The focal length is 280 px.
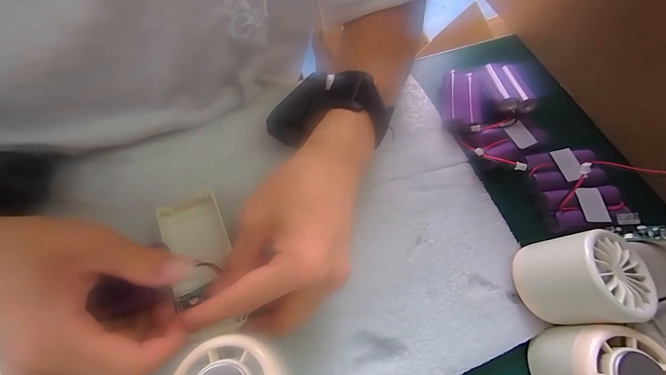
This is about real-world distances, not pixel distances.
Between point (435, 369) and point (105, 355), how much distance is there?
7.47 inches

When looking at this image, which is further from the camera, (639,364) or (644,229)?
(644,229)

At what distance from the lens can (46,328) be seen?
0.422 ft

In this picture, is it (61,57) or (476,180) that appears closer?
(61,57)

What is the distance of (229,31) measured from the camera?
20.0 centimetres

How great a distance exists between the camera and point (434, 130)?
0.27 m

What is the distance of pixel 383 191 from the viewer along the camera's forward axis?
0.24 metres

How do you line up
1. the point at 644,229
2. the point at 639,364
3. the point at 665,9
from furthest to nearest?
the point at 644,229 > the point at 665,9 > the point at 639,364

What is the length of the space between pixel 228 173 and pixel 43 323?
0.456 feet

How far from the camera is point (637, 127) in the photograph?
24.0 centimetres

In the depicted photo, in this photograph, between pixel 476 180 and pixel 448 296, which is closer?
pixel 448 296

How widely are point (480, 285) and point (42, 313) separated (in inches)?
10.17

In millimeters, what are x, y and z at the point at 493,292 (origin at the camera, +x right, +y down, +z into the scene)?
(120, 79, 212)

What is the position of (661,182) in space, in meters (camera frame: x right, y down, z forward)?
(0.291, -0.005, 0.251)

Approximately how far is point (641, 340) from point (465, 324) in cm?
9.4

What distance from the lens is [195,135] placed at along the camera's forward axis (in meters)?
0.25

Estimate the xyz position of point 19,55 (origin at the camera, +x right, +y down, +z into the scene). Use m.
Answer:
(-0.170, -0.072, 0.153)

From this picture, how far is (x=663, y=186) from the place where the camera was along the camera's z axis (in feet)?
0.82

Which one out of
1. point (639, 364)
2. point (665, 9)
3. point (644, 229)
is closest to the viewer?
point (639, 364)

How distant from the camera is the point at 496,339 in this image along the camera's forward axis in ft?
0.65

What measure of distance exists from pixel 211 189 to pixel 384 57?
0.645 ft

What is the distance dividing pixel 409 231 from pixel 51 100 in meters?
0.27

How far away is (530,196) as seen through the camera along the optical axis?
0.25m
